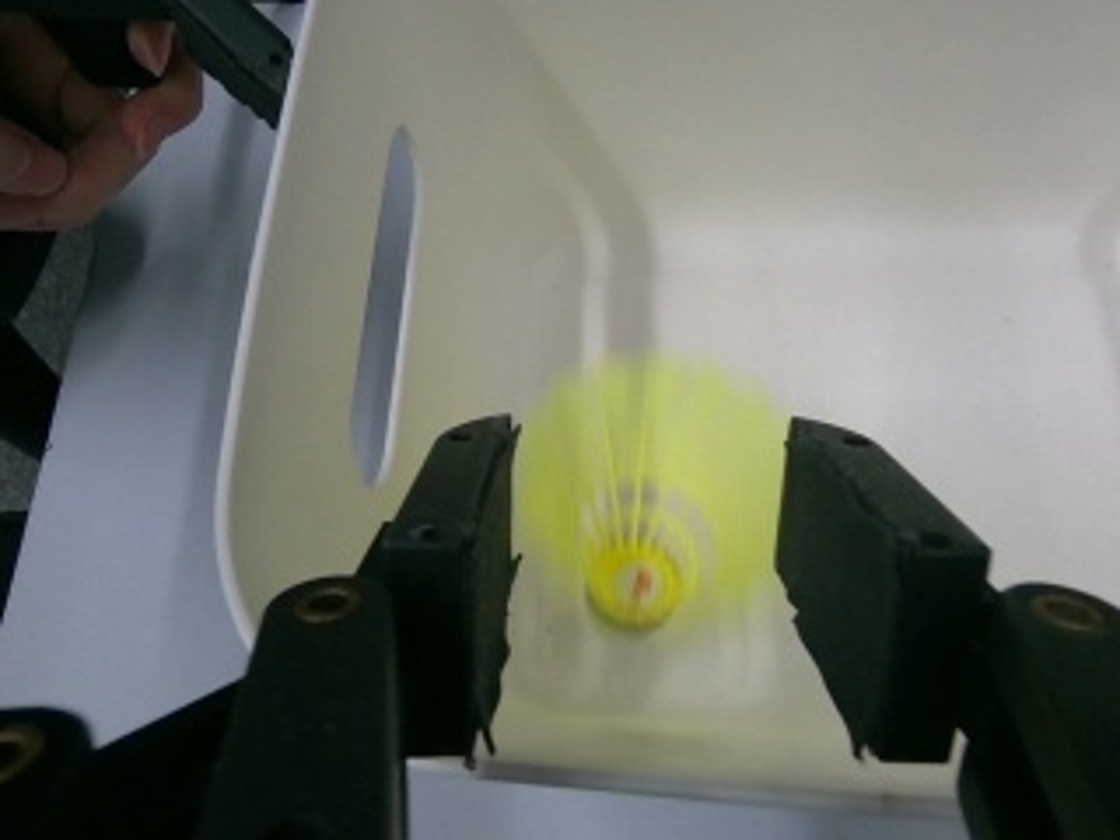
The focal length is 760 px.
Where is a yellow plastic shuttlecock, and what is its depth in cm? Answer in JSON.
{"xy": [652, 439], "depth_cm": 25.3}
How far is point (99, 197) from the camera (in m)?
0.220
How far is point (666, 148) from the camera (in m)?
0.249
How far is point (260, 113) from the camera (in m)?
0.168
